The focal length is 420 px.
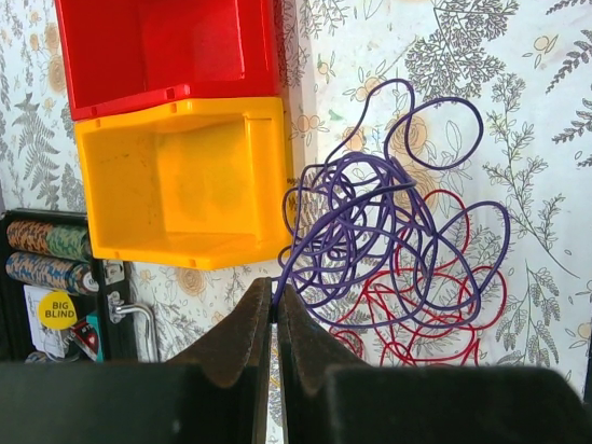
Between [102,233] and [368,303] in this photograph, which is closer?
[368,303]

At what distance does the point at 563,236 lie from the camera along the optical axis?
0.854 feet

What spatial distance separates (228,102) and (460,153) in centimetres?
16.0

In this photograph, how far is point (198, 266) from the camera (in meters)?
0.30

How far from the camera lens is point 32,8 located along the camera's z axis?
486 mm

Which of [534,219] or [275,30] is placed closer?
[534,219]

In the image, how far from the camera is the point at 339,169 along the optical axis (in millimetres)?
307

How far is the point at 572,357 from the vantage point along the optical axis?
26.8 centimetres

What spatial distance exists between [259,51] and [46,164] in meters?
0.37

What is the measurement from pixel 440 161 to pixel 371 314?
126mm

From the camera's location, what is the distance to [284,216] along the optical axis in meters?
0.32

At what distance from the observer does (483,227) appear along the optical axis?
11.10 inches

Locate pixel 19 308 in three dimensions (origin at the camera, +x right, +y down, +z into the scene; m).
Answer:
(-0.380, 0.119, 0.558)

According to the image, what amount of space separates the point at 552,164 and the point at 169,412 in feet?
0.92

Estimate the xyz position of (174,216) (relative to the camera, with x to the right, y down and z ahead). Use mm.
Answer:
(-122, -6, 420)

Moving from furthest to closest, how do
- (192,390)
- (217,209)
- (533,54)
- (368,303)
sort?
(217,209) → (368,303) → (533,54) → (192,390)

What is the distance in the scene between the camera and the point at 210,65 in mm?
369
